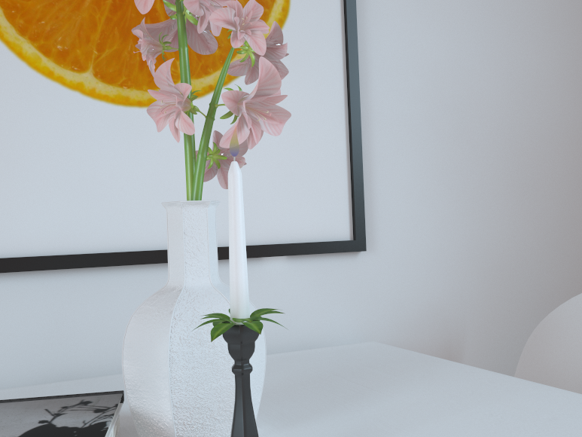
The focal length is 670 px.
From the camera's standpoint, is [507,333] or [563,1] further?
[563,1]

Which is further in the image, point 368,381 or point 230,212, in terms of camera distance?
point 368,381

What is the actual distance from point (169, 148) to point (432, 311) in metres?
0.60

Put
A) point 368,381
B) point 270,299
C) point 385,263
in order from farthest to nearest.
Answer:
point 385,263, point 270,299, point 368,381

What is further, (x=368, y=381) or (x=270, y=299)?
(x=270, y=299)

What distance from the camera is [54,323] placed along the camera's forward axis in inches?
39.4

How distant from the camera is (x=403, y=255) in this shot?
1.27 meters

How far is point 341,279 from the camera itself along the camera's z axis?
1210mm

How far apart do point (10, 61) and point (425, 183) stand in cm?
76

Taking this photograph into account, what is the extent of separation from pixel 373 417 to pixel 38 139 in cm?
63

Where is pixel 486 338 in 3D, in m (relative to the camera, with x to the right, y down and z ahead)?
(0.40, 0.24, 1.35)

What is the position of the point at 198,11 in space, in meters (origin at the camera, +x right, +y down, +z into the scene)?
(-0.09, -0.21, 0.68)

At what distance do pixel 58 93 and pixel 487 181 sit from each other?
0.84 m

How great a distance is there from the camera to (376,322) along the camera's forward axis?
48.7 inches

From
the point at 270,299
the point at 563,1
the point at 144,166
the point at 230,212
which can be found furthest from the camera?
the point at 563,1

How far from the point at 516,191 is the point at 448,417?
79cm

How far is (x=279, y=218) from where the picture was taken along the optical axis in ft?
3.77

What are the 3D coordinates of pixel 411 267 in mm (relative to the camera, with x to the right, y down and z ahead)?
(231, 94, 1275)

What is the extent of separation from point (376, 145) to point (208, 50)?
1.82 feet

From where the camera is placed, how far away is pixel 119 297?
1043 mm

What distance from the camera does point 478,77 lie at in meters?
1.36

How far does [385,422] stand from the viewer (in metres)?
0.71

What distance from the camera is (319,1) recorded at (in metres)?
1.20
